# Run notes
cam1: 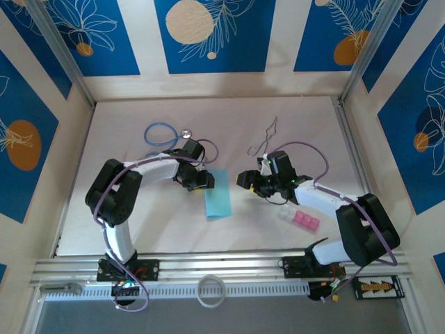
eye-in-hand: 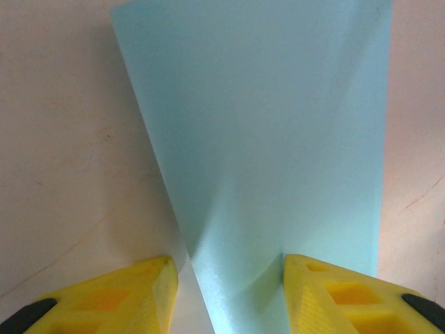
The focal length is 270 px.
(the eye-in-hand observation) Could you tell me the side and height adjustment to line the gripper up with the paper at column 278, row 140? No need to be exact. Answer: Right by 2cm, then up by 4cm
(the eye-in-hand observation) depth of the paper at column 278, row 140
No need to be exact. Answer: 9cm
